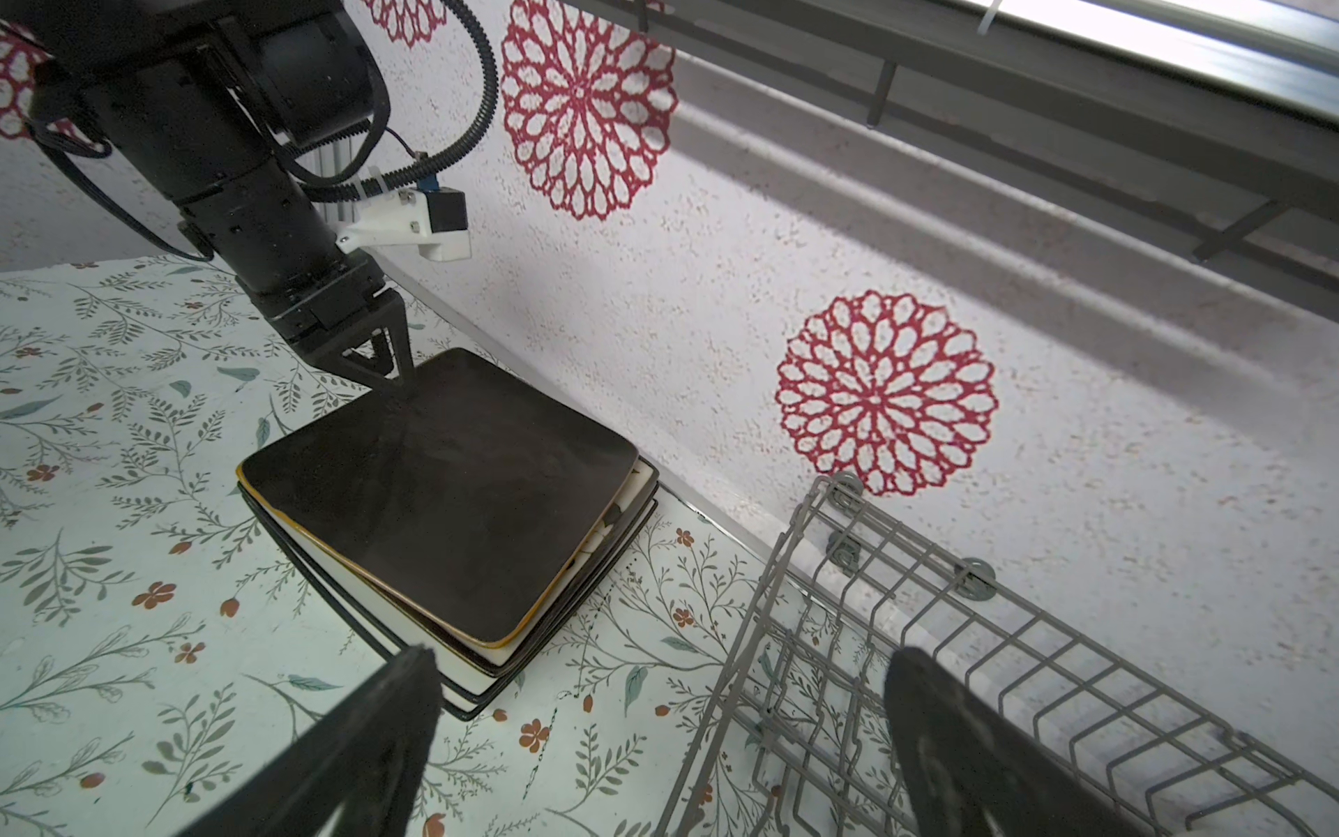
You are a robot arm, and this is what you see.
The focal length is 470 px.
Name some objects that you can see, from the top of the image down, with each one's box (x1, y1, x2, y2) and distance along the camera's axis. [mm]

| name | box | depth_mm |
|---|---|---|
| black book | [238, 349, 637, 657] | 330 |
| gray wire rack | [658, 475, 1339, 837] | 350 |

